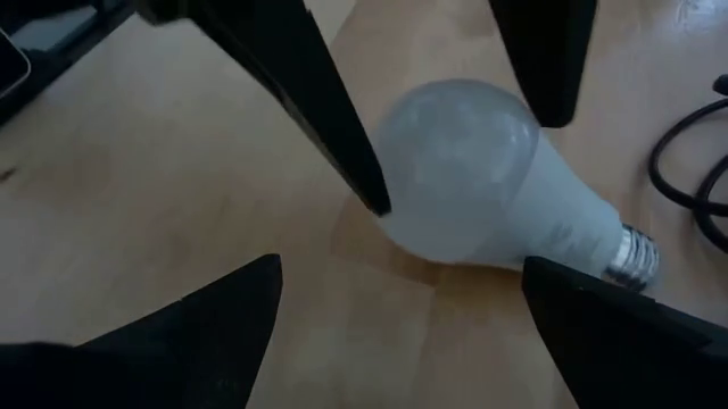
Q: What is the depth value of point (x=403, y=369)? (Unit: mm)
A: About 116 mm.
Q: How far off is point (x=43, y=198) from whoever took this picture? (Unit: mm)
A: It's about 143 mm away.
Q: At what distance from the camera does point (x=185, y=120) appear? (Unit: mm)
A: 168 mm from the camera.
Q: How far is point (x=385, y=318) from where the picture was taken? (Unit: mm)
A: It's roughly 125 mm from the lens.
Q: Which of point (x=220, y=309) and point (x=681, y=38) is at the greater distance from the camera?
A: Probably point (x=681, y=38).
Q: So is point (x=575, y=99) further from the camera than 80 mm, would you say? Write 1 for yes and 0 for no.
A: 1
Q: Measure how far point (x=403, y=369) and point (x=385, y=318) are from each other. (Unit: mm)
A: They're about 17 mm apart.
